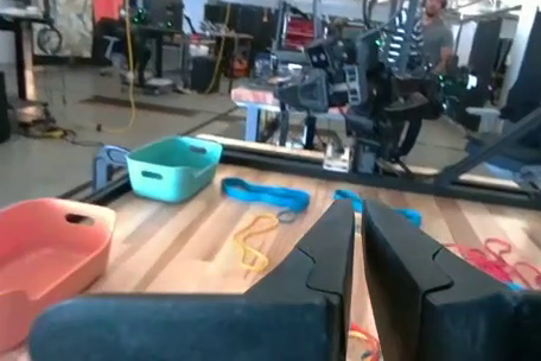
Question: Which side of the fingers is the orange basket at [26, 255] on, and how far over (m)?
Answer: For the orange basket at [26, 255]: 0.316 m to the left.

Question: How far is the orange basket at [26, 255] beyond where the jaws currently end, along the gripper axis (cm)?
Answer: 23.1 cm in the pointing direction.

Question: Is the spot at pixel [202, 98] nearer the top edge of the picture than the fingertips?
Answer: Yes.

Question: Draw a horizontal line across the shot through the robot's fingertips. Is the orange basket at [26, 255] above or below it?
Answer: The orange basket at [26, 255] appears below the robot's fingertips in the shot.

